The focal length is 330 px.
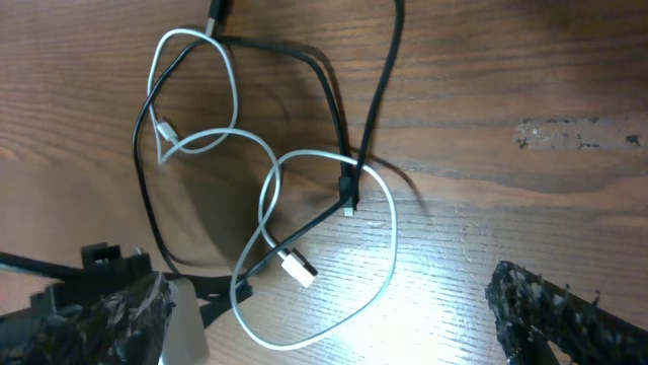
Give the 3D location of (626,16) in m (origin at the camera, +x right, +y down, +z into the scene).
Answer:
(0.142, -0.076, 0.152)

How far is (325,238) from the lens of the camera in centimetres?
24.0

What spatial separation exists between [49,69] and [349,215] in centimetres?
37.9

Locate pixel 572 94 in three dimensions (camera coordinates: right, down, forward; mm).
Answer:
(128, -44, 165)

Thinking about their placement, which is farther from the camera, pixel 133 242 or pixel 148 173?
pixel 133 242

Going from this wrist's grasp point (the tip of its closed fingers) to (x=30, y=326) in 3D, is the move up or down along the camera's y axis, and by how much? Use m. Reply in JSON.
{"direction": "down", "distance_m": 0.041}

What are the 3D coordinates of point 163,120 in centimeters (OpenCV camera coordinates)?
(-14.2, -5.5, 29.5)

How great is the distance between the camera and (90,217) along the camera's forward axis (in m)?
0.37

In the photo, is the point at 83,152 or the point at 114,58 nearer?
the point at 114,58

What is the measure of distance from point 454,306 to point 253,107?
0.20 metres

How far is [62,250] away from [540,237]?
50.4cm

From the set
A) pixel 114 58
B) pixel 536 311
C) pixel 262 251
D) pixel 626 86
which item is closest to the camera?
pixel 536 311

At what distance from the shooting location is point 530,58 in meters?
0.17

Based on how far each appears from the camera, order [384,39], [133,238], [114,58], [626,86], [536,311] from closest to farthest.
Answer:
[536,311] < [626,86] < [384,39] < [114,58] < [133,238]

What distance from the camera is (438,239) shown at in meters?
0.20

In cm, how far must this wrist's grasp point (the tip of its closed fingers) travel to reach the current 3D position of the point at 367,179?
13.4

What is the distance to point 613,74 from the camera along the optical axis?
0.16 metres

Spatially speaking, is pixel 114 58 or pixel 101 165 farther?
pixel 101 165

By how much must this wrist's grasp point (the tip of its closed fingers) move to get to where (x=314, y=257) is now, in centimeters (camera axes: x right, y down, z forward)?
(-0.5, 2.2, 15.2)

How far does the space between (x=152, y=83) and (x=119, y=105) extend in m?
0.05

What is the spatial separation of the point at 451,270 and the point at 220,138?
197 mm

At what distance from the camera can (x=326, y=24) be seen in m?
0.22

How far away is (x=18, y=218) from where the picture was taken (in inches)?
17.53

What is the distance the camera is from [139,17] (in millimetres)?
289

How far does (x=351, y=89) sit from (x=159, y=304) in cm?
16.9

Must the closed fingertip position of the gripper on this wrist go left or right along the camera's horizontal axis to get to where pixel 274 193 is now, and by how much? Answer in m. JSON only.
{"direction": "left", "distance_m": 0.035}

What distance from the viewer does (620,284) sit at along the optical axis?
0.17 metres
